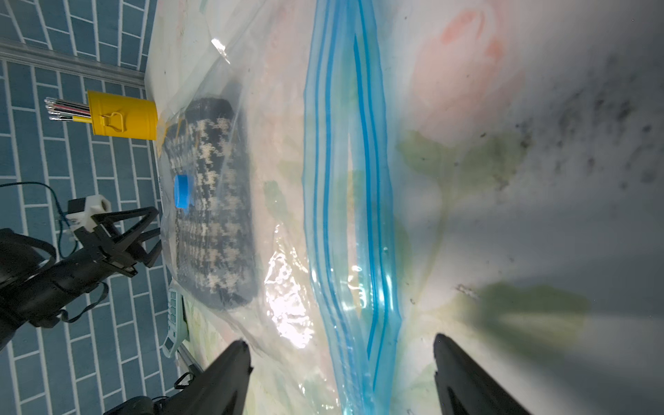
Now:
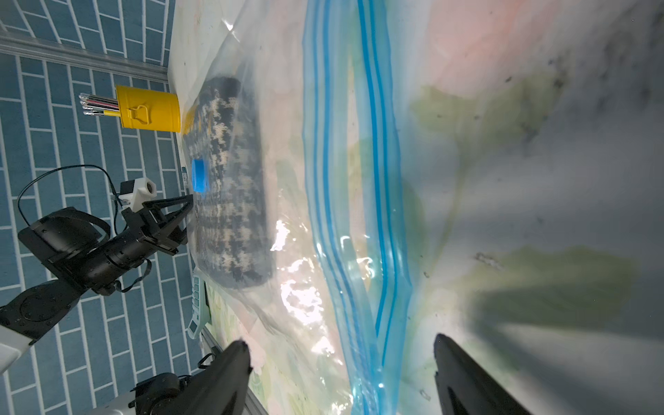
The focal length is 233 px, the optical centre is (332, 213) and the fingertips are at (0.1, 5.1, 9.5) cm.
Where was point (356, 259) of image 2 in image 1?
[348, 284]
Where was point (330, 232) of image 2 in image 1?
[325, 257]
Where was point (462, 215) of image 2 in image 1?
[445, 249]
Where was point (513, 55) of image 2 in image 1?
[486, 115]
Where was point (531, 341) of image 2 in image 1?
[506, 365]
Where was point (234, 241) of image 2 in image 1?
[220, 262]
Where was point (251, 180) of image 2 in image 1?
[238, 200]
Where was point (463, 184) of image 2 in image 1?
[445, 222]
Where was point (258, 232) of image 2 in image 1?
[244, 252]
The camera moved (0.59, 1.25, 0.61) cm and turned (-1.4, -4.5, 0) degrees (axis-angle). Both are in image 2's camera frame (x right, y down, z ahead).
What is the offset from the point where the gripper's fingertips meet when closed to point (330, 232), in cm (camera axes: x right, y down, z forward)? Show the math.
Same point in image 1: (325, 257)
Lens distortion: small, but non-square pixels can throw off triangulation
Depth by eye ≈ 16.4 cm
Right of the camera = (x - centre x) · depth / focal length = (330 - 332) · 16.4 / 233 = -0.1 cm
Down from the camera = (y - centre y) · depth / focal length = (232 - 213) · 16.4 / 233 = 1.3 cm
From the fingertips = (right, down, depth) - fingertips = (-0.1, 1.3, 16.4) - (0.1, 5.1, 9.5) = (-0.2, -3.8, 6.9) cm
Is that point where the fingertips would close? no
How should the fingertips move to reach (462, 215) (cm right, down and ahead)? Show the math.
Same point in image 1: (445, 249)
Lens distortion: small, but non-square pixels can throw off triangulation
Depth by eye ≈ 10.0 cm
Right of the camera = (x - centre x) · depth / focal length = (462 - 332) · 10.0 / 233 = 5.6 cm
Down from the camera = (y - centre y) · depth / focal length = (215 - 213) · 10.0 / 233 = 0.1 cm
From the fingertips = (right, down, depth) - fingertips = (5.6, 0.1, 10.0) - (0.1, 5.1, 9.5) = (5.5, -5.0, 0.5) cm
Is that point where the fingertips would close? no
